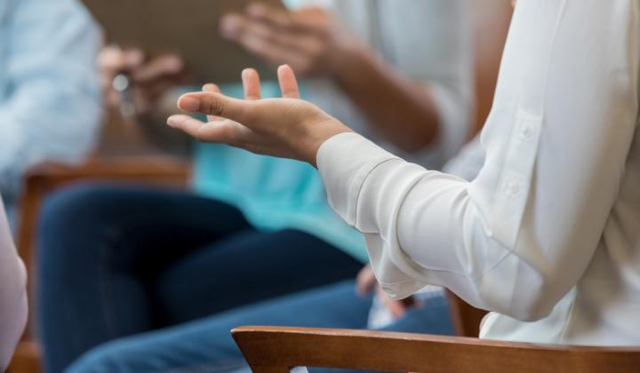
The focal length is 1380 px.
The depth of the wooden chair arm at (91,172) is 2.00 m.
